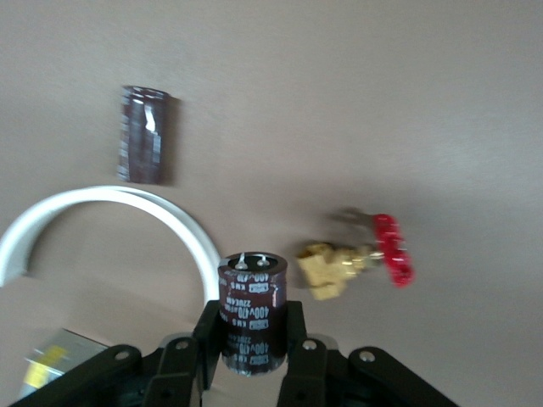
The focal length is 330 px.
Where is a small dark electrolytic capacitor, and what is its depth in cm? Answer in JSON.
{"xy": [251, 277], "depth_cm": 12.7}
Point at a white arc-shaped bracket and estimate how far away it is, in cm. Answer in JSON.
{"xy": [19, 237], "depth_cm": 22.7}
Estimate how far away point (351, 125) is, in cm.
23.4
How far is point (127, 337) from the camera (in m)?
0.264
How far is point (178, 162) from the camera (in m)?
0.239
